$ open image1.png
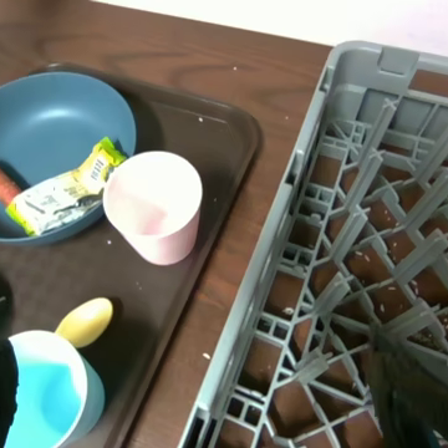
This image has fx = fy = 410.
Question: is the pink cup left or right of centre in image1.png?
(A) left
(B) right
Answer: (A) left

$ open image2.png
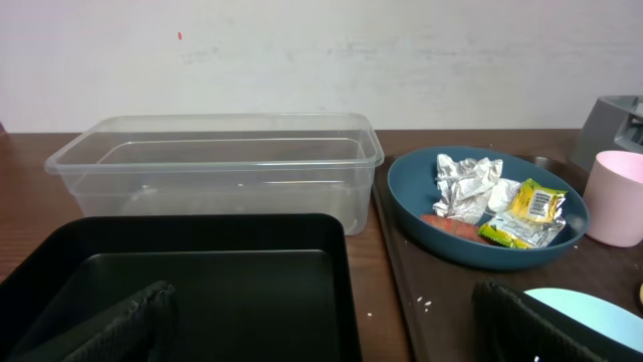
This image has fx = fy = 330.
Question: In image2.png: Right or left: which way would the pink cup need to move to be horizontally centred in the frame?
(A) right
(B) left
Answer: (B) left

